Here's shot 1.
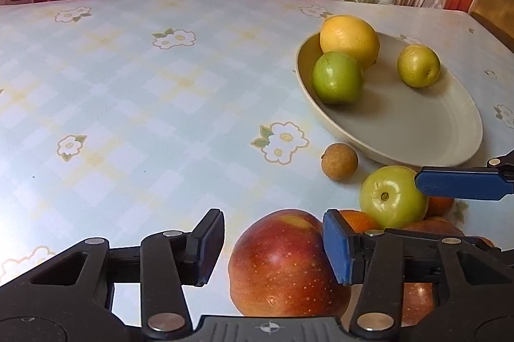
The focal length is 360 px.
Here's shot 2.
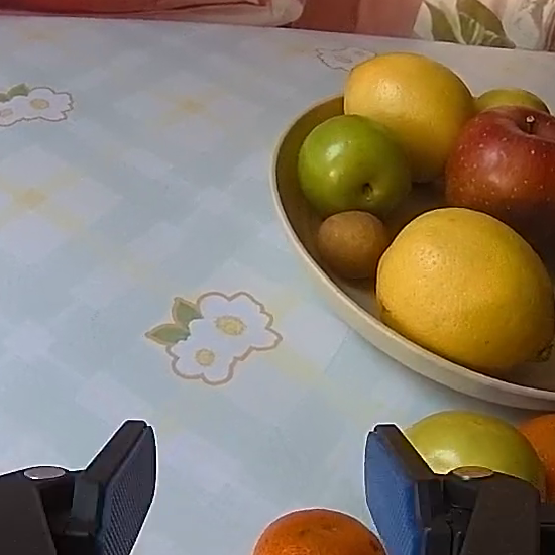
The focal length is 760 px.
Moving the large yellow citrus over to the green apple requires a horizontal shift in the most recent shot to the left.
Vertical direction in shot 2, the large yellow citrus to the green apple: up.
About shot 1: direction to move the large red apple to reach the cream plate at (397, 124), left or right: right
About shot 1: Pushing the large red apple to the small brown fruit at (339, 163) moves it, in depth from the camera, farther
